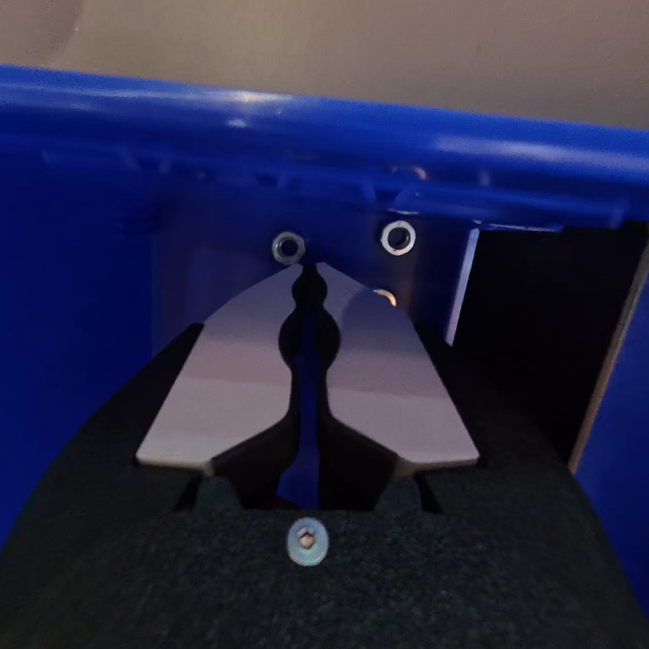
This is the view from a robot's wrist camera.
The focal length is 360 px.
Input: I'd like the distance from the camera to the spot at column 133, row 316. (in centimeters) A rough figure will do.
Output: It's about 14 cm away.
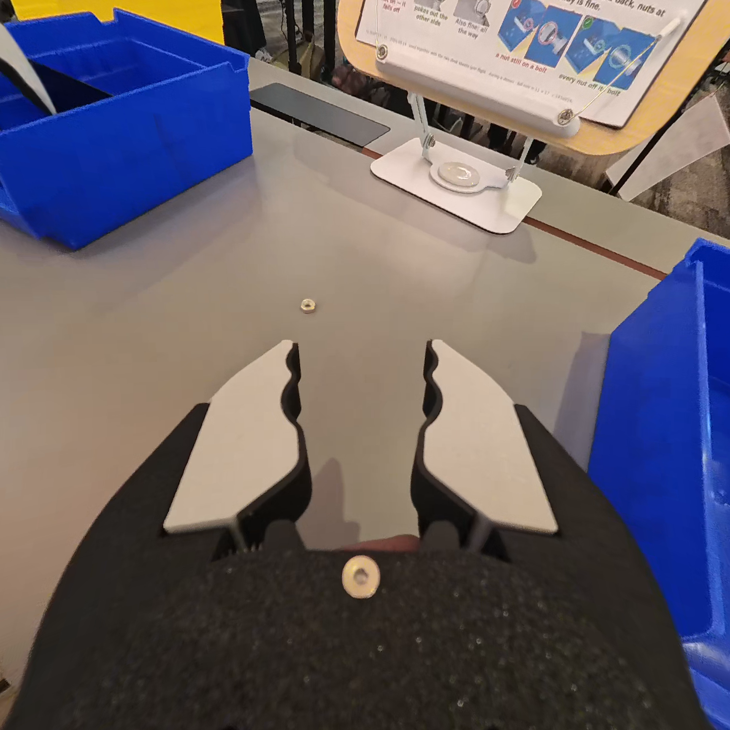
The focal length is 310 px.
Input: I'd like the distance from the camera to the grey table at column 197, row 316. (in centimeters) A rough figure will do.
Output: It's about 28 cm away.
